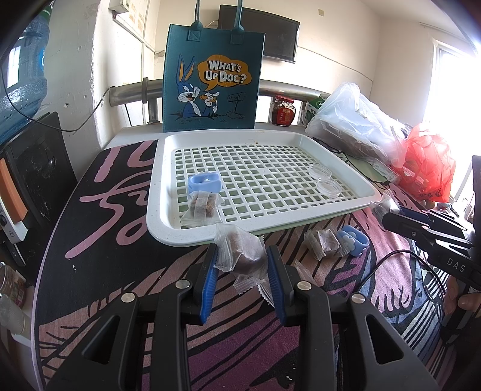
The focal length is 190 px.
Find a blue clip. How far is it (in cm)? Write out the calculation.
Pixel: (209, 182)
Endpoints: (188, 183), (222, 182)
Size in the image = sqrt((222 - 188)^2 + (183 - 182)^2) = 34 px
Actual size ≈ 3.9 cm
Depth = focal length * actual size / size in the image = 190 * 3.9 / 34 = 21.8 cm
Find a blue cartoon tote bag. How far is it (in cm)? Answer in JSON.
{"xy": [212, 68], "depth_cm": 38.1}
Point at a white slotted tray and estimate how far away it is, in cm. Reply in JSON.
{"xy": [269, 192], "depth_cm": 24.0}
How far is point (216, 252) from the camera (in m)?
0.106
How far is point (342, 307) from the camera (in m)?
0.062
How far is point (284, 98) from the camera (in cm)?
52.5
